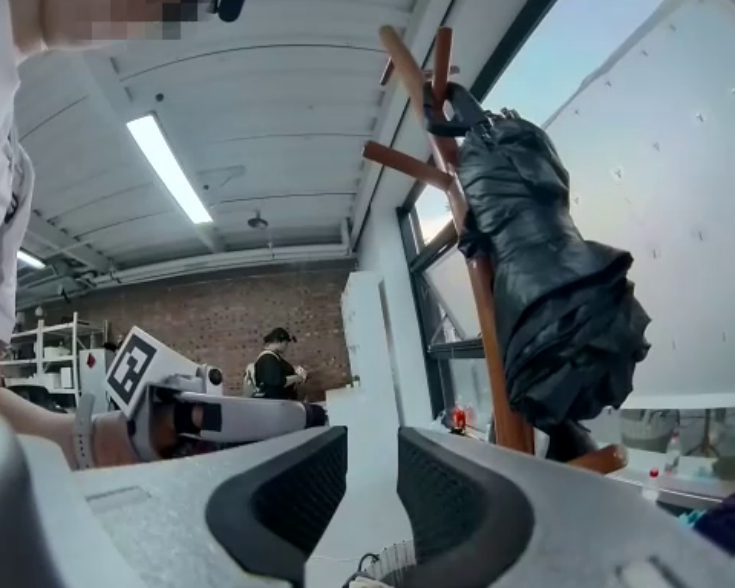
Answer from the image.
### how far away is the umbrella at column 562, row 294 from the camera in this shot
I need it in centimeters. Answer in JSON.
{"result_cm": 8.5}

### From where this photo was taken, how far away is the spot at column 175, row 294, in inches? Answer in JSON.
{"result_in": 116.4}

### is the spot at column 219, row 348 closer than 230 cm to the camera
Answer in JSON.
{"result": false}

